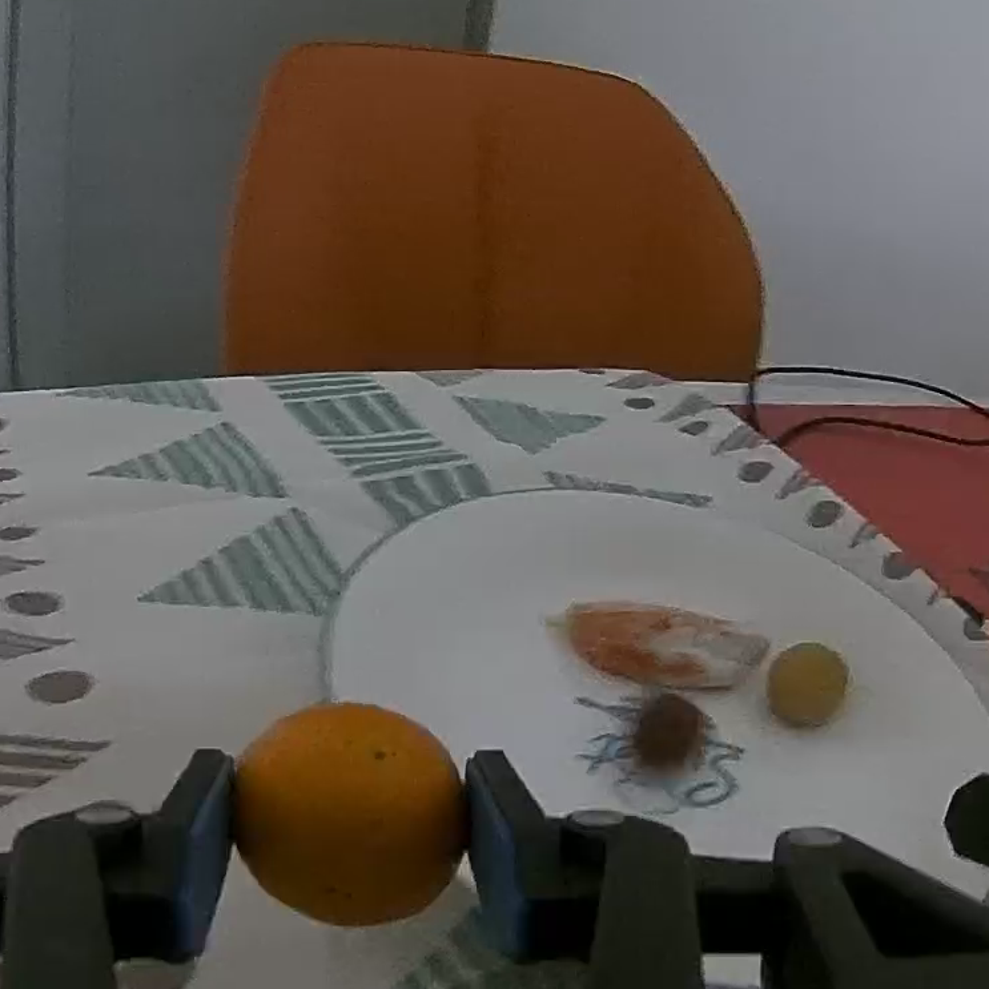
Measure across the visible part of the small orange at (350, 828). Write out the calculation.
True size ≈ 3.2 cm
Endpoints: (350, 703), (350, 925)
Apparent size = 925 - 703 = 222 px
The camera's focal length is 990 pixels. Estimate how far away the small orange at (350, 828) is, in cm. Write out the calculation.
Distance = focal length * true size / apparent size = 990 * 3.2 / 222 = 14.3 cm
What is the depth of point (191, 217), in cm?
161.1
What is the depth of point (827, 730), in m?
0.295
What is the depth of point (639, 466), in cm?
45.7
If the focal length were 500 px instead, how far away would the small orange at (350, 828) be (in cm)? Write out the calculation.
Distance = focal length * true size / apparent size = 500 * 3.2 / 222 = 7.2 cm
